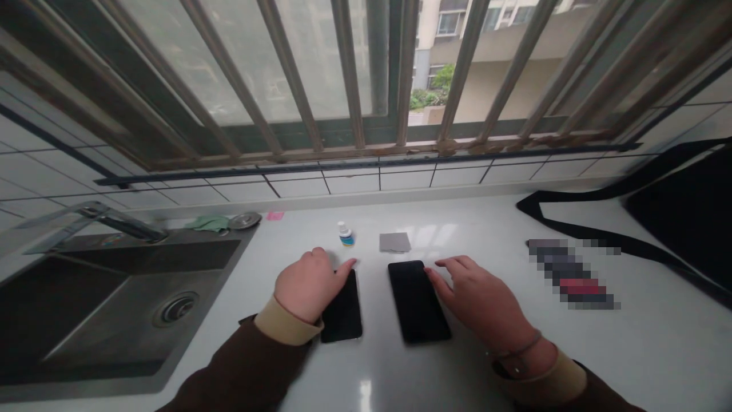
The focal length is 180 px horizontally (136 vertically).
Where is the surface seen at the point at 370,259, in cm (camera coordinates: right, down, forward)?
(-0.2, 15.9, 41.3)

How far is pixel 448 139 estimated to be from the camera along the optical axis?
43.5 cm

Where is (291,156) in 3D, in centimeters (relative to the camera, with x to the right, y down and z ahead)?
(-19.3, -16.1, 44.2)

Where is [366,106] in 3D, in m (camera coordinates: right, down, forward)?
(-0.013, -0.356, 0.487)

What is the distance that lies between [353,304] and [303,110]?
50.2 centimetres

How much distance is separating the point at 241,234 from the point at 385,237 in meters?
0.399

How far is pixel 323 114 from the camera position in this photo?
50.7 cm

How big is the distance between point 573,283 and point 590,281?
0.024m

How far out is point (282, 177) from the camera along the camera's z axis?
18.98 inches

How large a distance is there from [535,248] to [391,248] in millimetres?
311

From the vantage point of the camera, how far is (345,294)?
0.336 metres

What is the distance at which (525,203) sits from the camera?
1.707 ft

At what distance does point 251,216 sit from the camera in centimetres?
53.2

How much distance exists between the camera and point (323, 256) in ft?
1.060

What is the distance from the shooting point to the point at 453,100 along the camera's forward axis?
36.8 centimetres

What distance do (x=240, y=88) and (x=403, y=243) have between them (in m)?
0.532

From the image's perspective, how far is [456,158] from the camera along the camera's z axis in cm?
46.7

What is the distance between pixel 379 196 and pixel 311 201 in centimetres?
20.4
